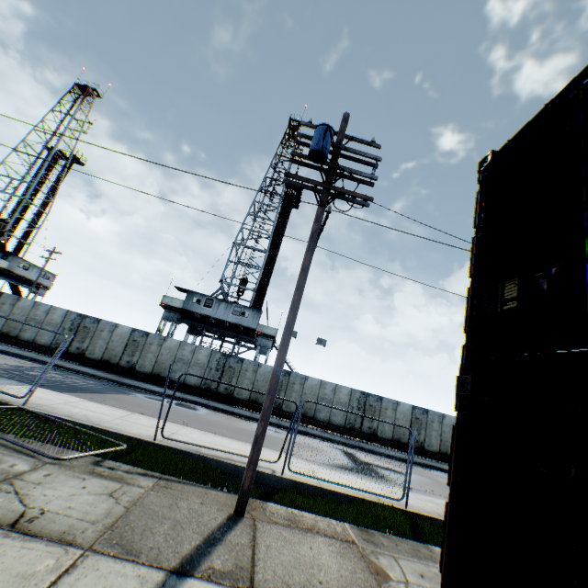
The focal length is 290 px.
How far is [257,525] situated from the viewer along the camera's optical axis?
5227mm

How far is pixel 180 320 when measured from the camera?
89.7ft

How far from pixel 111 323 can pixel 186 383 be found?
726cm

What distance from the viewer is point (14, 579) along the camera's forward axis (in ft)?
9.52

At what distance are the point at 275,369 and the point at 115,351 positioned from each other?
20.0 meters

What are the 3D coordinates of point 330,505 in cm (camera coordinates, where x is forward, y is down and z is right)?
(712, 513, 88)

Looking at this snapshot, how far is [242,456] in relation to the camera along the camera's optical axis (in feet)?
28.9

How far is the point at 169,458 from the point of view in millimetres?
7273

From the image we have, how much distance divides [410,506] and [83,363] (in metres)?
22.2

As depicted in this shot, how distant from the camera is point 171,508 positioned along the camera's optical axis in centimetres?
502

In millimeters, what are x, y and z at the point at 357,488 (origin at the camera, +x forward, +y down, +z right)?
(8594, 5680, 1866)

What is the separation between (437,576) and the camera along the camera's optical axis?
520 cm

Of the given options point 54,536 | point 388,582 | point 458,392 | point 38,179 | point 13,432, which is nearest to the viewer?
point 458,392

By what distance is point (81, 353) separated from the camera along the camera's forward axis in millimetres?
21172

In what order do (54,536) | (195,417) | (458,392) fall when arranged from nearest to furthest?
(458,392), (54,536), (195,417)

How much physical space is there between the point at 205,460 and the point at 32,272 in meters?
40.5

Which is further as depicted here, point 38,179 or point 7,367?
point 38,179

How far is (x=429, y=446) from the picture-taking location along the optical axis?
21.9 metres

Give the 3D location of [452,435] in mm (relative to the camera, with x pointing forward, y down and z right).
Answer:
(3018, 1457, 1627)

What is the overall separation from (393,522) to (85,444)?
7.49 meters

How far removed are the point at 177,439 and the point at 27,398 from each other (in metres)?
5.07

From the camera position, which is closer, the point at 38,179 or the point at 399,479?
the point at 399,479
